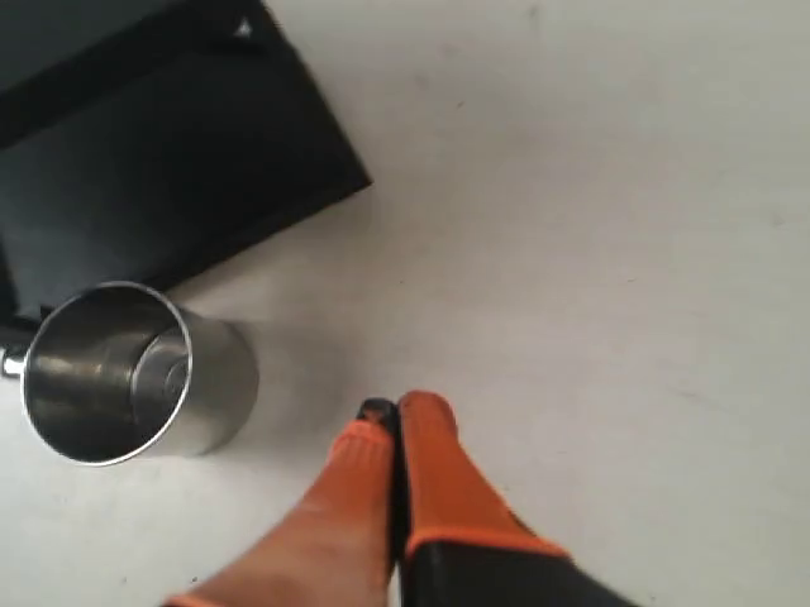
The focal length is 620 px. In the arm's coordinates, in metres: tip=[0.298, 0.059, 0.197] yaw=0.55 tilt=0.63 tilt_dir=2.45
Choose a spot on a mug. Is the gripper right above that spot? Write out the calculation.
Mug: at (127, 372)
Going straight down, the gripper lands at: (486, 434)
Error right in the picture ≈ -0.205 m
Error up in the picture ≈ 0.032 m
Picture right, in the arm's axes = (cos(yaw), sin(yaw)) = (cos(0.55), sin(0.55)) = (0.853, 0.523)
Picture up, in the arm's axes = (-sin(yaw), cos(yaw)) = (-0.523, 0.853)
Move = error right * picture right + error up * picture up = -0.205 * (0.853, 0.523) + 0.032 * (-0.523, 0.853) = (-0.192, -0.080) m
Goal = tip + move = (0.298, 0.059) + (-0.192, -0.080) = (0.106, -0.021) m
Length of the move = sqrt((-0.192)^2 + (-0.080)^2) = 0.208 m
Lined up (within 0.02 m)? 0.208 >= 0.02, so no
